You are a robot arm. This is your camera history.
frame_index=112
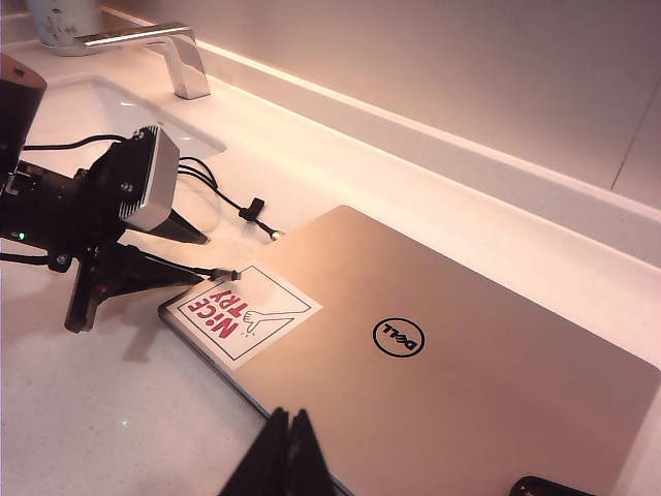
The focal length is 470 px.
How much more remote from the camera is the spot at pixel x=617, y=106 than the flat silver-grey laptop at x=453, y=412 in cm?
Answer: About 13.4 centimeters.
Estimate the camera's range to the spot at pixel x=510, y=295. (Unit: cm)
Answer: About 40.6 centimeters.
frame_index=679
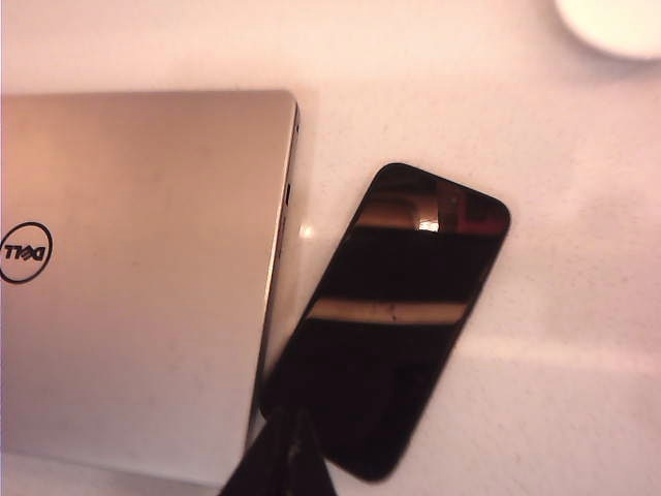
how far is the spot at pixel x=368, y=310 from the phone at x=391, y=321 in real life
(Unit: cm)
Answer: About 1.4 centimeters.
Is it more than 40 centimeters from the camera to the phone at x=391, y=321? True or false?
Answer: False.
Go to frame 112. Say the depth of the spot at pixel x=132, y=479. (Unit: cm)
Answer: About 28.8 centimeters.
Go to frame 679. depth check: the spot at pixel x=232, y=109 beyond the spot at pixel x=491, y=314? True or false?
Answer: True.
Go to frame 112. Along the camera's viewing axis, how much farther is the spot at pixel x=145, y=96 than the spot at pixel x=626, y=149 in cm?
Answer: About 33.4 centimeters.
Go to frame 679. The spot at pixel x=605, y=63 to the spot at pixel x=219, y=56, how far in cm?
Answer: About 24.8 centimeters.
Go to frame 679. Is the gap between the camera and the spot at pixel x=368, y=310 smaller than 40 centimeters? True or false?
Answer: True.
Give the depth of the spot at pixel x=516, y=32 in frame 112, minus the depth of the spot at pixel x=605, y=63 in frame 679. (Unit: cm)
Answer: 20.2 centimeters.
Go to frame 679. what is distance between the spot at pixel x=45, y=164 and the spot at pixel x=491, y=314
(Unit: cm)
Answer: About 29.2 centimeters.
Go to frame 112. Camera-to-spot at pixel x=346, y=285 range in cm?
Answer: About 40.8 centimeters.
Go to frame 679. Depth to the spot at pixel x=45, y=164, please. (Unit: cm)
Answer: About 30.8 centimeters.
